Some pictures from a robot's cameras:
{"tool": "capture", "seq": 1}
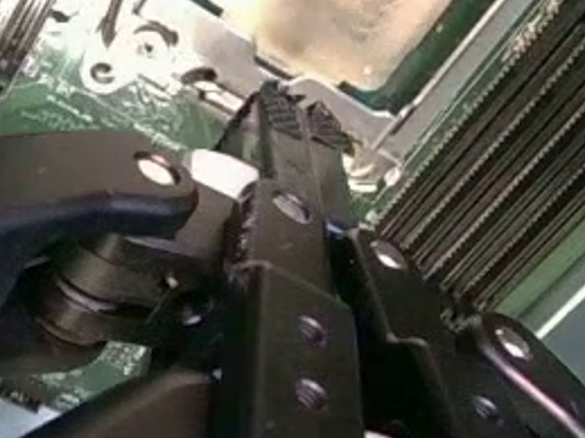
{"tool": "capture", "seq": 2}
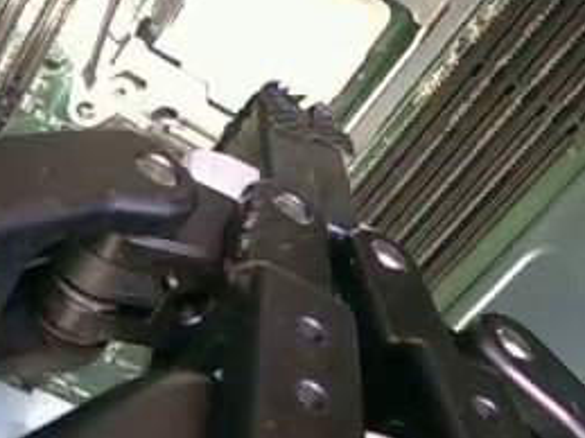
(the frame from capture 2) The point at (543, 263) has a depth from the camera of 9.6in.
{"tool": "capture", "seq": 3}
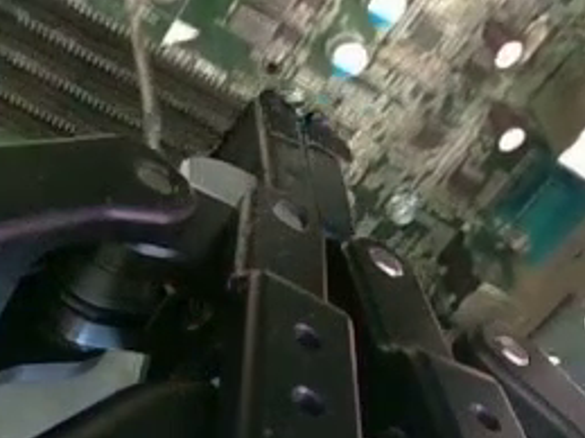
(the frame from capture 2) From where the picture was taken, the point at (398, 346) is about 4.1in away.
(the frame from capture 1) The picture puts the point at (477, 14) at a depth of 7.2in.
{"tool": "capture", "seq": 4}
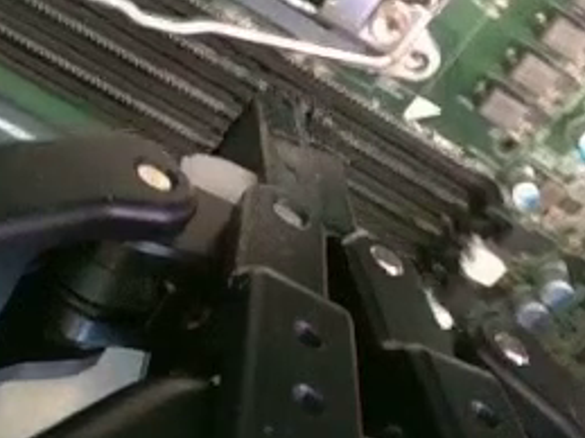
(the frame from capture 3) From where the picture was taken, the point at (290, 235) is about 4.6in away.
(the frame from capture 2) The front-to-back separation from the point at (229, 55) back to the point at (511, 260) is 1.5in.
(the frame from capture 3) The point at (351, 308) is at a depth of 4.6in.
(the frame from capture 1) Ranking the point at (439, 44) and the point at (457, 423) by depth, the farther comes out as the point at (439, 44).
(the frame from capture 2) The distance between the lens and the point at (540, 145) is 9.3in.
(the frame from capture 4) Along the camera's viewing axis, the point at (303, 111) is 6.3in out.
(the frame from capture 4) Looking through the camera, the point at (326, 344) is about 3.7in away.
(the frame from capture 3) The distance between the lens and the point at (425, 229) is 9.5in.
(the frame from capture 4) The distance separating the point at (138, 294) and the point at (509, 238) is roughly 4.9in.
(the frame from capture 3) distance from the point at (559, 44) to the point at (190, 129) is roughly 3.5in
